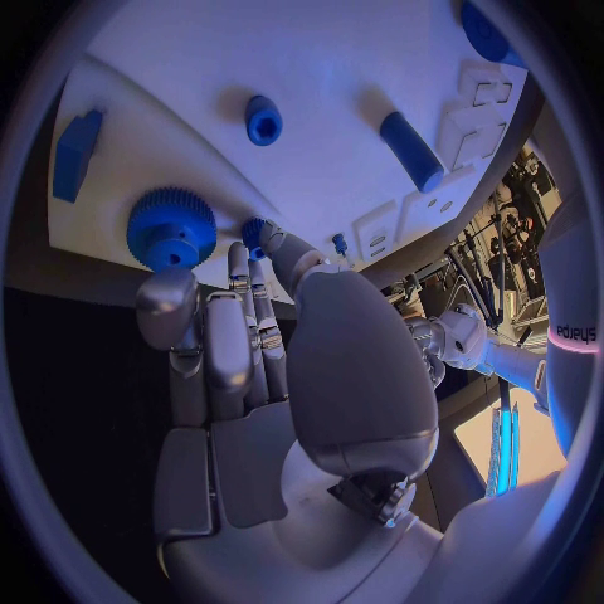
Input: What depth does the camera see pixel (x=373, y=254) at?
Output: The depth is 24.8 centimeters.
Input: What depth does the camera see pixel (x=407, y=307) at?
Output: The depth is 155.8 centimeters.
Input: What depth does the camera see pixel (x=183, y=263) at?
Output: The depth is 9.6 centimeters.
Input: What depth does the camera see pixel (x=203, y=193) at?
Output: The depth is 8.4 centimeters.
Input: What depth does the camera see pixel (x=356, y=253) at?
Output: The depth is 24.4 centimeters.
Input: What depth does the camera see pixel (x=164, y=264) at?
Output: The depth is 8.6 centimeters.
